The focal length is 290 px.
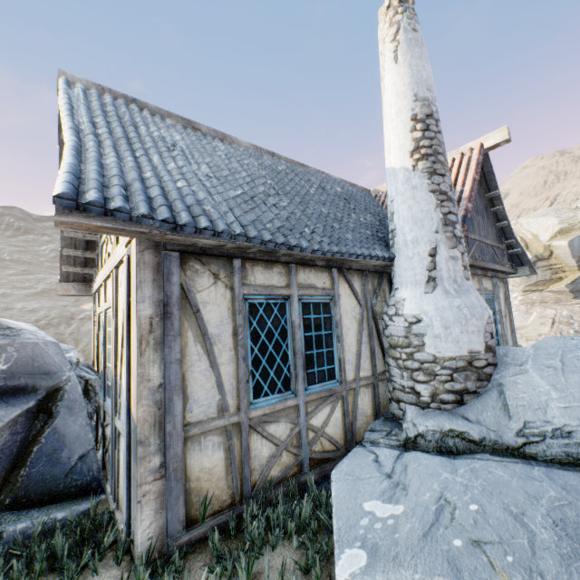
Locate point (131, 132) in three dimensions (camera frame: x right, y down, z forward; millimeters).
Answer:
(-2175, -2162, 3988)

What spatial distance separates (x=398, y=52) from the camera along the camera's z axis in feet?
17.0

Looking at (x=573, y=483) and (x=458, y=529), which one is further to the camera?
(x=573, y=483)

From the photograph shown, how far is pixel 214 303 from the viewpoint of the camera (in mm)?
3285

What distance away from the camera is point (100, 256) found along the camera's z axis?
519 centimetres

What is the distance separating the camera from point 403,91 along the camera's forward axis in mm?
5039

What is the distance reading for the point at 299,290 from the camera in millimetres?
4059

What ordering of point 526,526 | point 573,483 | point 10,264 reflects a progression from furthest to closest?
point 10,264 → point 573,483 → point 526,526

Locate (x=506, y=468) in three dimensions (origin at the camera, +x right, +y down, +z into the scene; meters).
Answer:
(2.22, 1.84, 2.98)

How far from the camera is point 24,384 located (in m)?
3.60

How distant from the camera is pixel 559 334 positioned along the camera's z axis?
25.4m

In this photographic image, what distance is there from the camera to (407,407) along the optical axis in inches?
171

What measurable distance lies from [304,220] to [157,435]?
3356mm

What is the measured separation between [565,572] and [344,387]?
2.69 m

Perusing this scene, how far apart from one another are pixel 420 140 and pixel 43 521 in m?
7.10

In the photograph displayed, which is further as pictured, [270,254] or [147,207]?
[270,254]

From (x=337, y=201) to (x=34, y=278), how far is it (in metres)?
68.3

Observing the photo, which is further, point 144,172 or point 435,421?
point 435,421

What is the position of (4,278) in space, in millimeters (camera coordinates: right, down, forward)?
(-49663, -1974, 50531)

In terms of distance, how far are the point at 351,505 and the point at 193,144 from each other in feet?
17.8

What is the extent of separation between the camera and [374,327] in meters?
5.08

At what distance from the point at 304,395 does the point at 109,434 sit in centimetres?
266

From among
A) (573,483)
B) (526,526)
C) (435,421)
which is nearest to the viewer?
(526,526)
